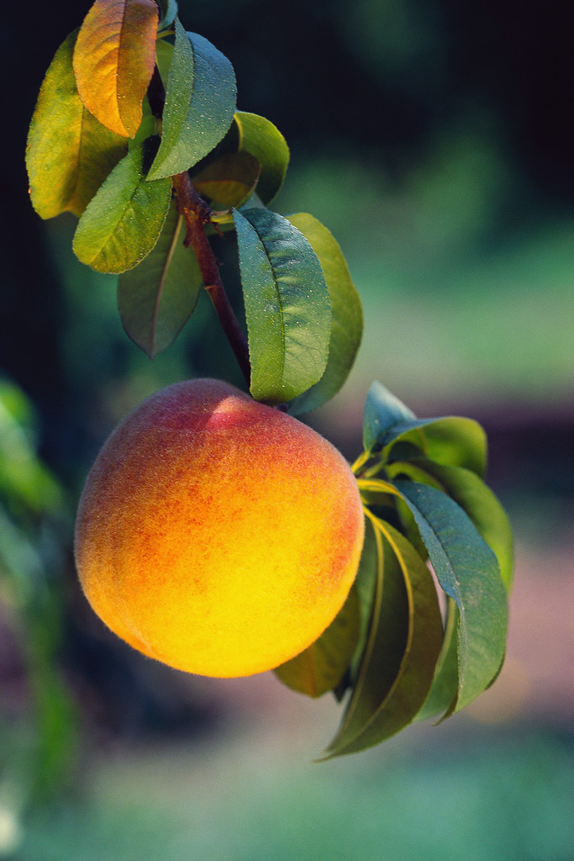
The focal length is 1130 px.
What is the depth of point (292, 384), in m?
0.268
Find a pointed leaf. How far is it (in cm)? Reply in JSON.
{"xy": [378, 647], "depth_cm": 32.9}
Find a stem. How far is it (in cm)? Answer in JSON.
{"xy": [202, 244], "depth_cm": 27.8}
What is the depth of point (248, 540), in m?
0.257
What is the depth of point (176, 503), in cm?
25.7
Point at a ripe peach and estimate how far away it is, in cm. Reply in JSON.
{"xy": [217, 532], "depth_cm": 25.6}
